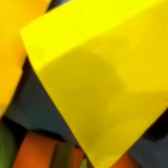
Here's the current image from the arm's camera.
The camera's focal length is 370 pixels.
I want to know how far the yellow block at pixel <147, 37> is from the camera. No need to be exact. Its depth is about 0.14 m.
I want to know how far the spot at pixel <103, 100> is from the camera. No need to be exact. Its depth is about 0.15 m.
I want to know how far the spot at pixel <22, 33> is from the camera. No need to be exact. Its depth is about 0.14 m.
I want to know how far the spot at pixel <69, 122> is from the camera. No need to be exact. Its depth is about 0.15 m.
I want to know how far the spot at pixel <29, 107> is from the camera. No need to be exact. Its depth is about 0.20 m.
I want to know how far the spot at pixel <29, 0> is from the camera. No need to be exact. Its depth is about 0.16 m.
